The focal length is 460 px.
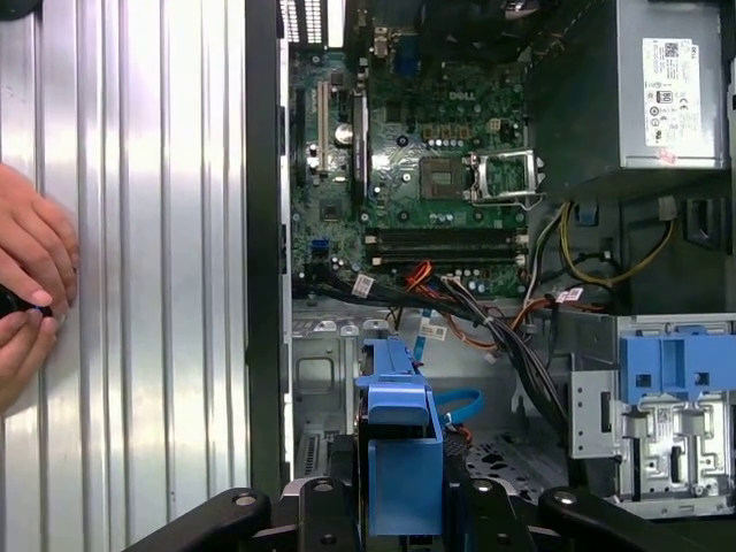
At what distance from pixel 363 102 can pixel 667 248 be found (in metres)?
0.296

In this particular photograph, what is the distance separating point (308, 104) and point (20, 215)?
27.6 cm

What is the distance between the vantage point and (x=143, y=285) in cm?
44.8

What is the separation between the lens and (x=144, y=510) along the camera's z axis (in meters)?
0.446

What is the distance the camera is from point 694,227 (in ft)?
1.071

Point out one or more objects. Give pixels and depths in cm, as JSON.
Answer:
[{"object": "slatted table", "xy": [150, 230], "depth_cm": 44.9}]

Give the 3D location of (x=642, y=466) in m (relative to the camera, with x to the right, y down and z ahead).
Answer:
(0.195, 0.131, 0.318)

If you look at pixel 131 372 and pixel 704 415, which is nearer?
pixel 704 415

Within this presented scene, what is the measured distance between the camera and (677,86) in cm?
32.6

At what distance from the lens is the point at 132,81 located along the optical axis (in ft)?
1.473

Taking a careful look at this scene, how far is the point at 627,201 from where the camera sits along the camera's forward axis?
460 millimetres

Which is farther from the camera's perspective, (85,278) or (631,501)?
(85,278)

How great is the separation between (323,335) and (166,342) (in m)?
0.220

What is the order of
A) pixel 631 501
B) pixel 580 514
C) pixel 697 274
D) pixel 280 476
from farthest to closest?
pixel 697 274 > pixel 631 501 > pixel 280 476 > pixel 580 514

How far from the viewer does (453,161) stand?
0.452 meters

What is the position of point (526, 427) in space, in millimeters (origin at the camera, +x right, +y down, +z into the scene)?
(167, 152, 472)

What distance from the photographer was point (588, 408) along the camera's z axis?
0.315 m
